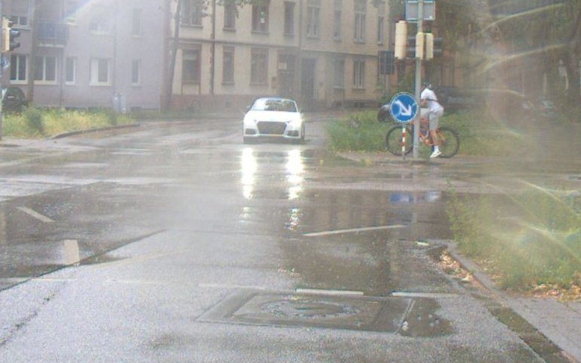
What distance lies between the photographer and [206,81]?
250 ft

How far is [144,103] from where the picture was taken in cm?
7102

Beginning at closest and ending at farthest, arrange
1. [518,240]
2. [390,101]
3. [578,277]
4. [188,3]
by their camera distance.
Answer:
[578,277] < [518,240] < [390,101] < [188,3]

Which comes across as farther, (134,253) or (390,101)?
(390,101)

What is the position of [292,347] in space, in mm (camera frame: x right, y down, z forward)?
(20, 3509, 27564)

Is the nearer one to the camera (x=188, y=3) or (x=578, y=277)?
(x=578, y=277)

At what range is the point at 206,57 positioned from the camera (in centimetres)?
7622

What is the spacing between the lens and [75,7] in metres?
65.2

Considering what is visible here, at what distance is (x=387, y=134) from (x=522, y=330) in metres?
25.1

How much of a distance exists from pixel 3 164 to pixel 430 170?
34.1 feet

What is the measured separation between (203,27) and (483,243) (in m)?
65.6

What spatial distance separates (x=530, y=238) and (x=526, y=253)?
1.48 meters

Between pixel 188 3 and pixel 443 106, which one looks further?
pixel 188 3

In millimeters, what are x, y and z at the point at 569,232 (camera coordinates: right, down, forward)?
(2456, 427, 10873)

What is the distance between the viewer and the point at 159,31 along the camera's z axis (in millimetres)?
71757

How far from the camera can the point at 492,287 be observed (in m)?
9.58

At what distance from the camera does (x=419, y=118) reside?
29.8 metres

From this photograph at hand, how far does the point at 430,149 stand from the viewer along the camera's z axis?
1074 inches

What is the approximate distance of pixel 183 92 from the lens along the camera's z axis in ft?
243

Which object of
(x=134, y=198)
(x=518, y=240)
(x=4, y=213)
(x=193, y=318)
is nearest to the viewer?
(x=193, y=318)

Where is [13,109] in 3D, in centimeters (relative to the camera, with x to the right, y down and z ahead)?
(-683, -168, 2983)

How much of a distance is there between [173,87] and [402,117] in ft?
153

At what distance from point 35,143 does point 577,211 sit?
21011 millimetres
